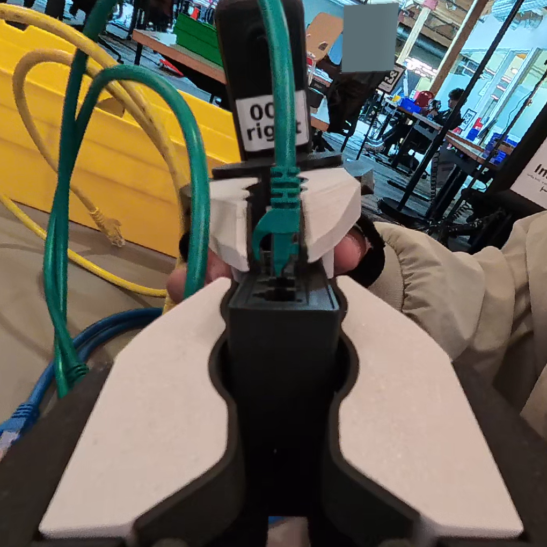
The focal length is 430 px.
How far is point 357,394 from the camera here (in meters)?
0.082

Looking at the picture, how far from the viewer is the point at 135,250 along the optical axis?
389mm

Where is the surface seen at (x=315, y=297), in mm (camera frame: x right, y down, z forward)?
(9, 6, 93)

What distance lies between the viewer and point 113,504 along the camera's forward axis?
0.205 feet

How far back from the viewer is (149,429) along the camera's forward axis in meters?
0.075

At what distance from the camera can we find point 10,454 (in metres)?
0.071

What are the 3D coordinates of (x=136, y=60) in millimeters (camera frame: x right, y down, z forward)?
(-737, -1122, 2522)

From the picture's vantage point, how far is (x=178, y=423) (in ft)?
0.250

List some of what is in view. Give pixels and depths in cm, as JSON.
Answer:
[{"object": "black switch", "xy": [282, 365], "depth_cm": 9.1}]

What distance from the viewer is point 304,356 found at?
0.090 metres

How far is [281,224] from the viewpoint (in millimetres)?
117
